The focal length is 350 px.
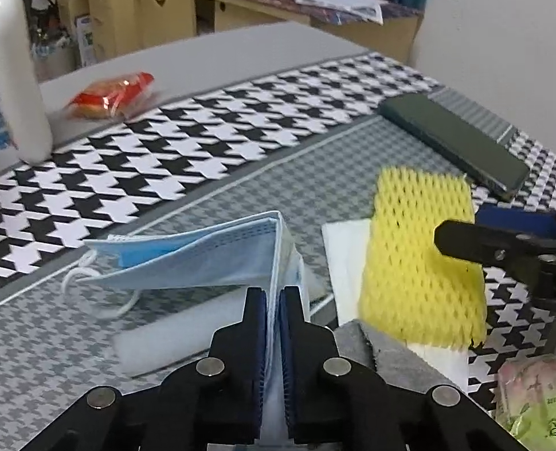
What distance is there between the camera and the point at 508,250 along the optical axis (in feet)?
0.42

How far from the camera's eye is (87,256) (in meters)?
0.18

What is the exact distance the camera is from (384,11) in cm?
75.0

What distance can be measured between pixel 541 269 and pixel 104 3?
6.148 ft

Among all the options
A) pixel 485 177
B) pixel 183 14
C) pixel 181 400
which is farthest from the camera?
pixel 183 14

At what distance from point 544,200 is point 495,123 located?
0.14m

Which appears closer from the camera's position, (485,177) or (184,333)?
(184,333)

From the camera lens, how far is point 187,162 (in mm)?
251

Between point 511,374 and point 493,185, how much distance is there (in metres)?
0.17

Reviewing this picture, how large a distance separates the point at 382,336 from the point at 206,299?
0.292 feet

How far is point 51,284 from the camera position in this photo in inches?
6.64

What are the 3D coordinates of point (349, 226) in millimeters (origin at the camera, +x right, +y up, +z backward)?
(44, -1, -213)

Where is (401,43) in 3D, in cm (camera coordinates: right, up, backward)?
(38.4, 55.4, -93.5)

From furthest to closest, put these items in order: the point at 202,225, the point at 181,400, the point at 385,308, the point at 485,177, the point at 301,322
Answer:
the point at 485,177, the point at 202,225, the point at 385,308, the point at 301,322, the point at 181,400

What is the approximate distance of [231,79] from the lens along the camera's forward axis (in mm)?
354

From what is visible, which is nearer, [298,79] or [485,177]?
[485,177]

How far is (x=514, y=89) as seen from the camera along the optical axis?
0.83 m

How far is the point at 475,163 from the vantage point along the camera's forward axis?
0.889 feet

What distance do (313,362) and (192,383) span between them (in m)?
0.03

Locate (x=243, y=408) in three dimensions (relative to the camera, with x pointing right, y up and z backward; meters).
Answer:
(-0.007, -0.041, -0.070)

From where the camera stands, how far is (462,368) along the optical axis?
0.502 ft

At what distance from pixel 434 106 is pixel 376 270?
247 millimetres

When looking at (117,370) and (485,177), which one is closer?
(117,370)
